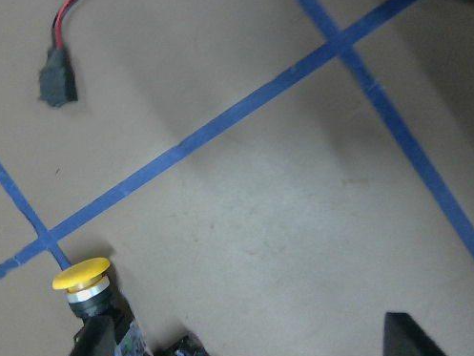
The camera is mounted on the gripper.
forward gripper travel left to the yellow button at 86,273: 12.2 centimetres
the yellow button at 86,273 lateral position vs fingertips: 9.4 centimetres to the left
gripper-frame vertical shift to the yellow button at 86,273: 2.6 centimetres down
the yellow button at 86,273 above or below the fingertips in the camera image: above
